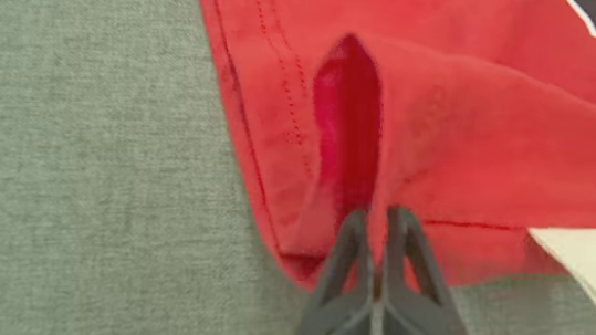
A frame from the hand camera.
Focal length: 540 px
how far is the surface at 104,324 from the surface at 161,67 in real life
~6.9 cm
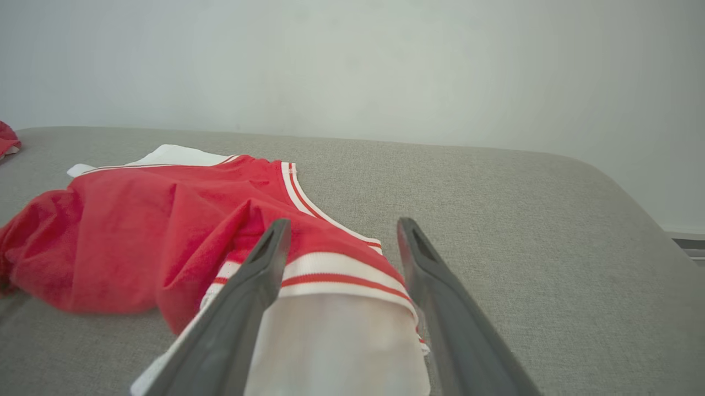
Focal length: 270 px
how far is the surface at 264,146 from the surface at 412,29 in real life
~31.4 cm
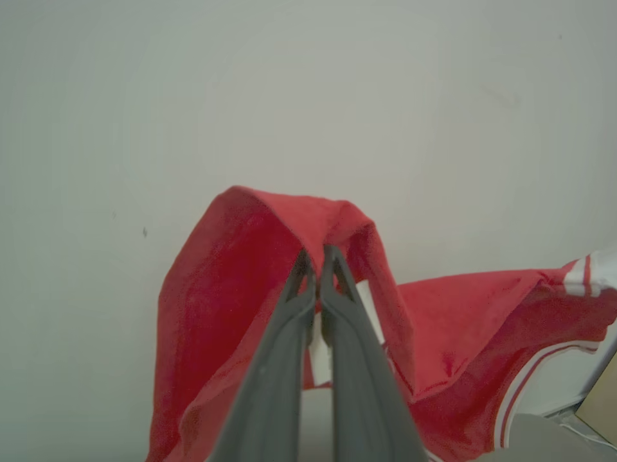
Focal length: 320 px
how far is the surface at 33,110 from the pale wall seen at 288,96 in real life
~20.5 cm
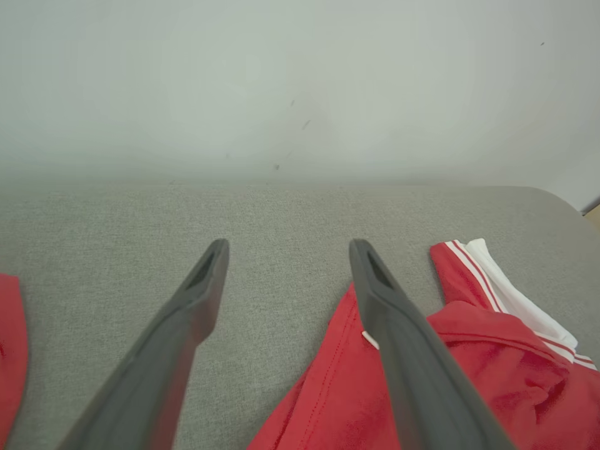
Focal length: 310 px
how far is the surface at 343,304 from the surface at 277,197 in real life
~13.8 cm
